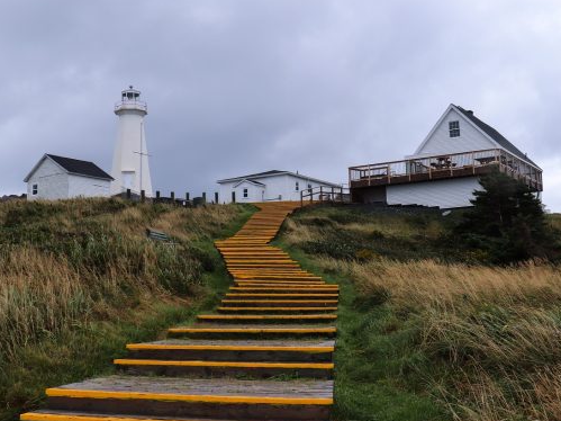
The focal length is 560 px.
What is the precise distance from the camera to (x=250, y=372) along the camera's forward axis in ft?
20.6

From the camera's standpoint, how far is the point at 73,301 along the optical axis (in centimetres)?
799

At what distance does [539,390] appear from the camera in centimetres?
457

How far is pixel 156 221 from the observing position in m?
20.8

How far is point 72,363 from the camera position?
642cm

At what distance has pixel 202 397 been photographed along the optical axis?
16.3 ft

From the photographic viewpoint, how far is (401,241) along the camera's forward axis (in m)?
24.1

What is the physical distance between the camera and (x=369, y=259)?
634 inches

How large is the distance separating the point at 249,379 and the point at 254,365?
272 mm

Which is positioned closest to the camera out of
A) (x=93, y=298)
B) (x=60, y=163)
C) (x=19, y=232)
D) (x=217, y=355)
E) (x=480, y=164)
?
(x=217, y=355)

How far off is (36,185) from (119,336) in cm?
4117

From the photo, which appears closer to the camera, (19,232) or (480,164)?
(19,232)

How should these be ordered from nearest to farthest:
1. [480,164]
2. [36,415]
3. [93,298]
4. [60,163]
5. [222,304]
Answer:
[36,415], [93,298], [222,304], [480,164], [60,163]

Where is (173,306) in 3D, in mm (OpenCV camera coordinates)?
(-1823, 1640, 9588)

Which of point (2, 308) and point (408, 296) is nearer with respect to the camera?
point (2, 308)

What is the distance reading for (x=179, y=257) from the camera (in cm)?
1267

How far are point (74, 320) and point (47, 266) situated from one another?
222 centimetres

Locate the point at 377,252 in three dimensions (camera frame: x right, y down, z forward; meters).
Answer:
(3.09, 1.35, 18.14)

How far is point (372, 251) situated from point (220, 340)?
10976 millimetres

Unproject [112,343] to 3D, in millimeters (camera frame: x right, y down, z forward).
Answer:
(-2129, 1693, 7130)

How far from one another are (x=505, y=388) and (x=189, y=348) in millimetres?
3543

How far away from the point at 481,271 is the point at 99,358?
790cm

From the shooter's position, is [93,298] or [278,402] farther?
[93,298]
